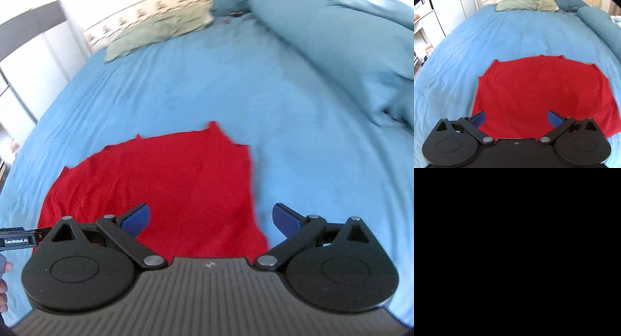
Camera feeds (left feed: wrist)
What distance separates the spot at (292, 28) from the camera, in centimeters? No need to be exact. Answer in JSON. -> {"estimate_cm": 46}
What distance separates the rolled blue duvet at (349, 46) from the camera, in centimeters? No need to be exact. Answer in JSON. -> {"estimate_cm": 26}
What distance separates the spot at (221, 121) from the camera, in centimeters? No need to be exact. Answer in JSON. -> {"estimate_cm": 36}
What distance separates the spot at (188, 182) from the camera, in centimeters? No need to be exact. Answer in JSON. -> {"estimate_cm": 28}
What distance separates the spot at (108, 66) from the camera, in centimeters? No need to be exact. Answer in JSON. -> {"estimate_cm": 83}
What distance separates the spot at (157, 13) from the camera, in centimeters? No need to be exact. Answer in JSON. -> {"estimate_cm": 97}
